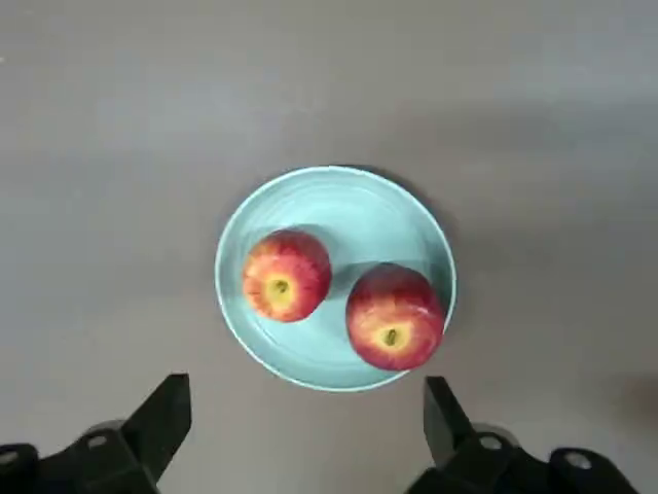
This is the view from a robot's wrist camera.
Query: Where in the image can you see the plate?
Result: x=334, y=362
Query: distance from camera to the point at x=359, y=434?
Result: around 401 millimeters
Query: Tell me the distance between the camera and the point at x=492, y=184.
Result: around 315 millimeters
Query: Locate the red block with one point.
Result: not visible
